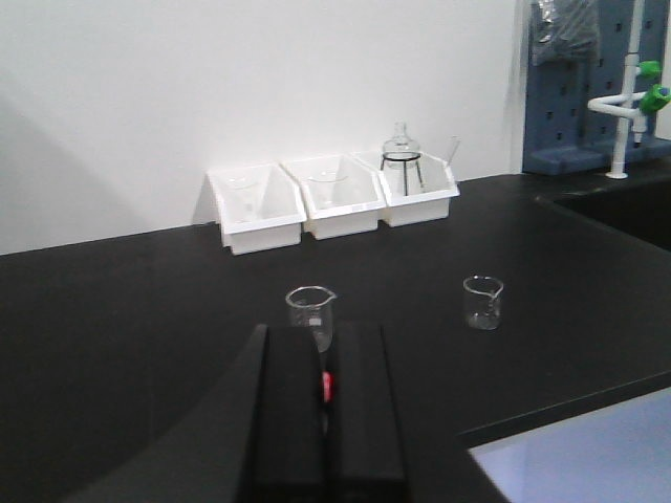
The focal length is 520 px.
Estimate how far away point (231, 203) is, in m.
0.999
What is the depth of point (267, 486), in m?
0.079
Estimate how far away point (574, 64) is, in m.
1.256
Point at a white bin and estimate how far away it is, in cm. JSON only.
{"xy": [259, 204], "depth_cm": 110.7}
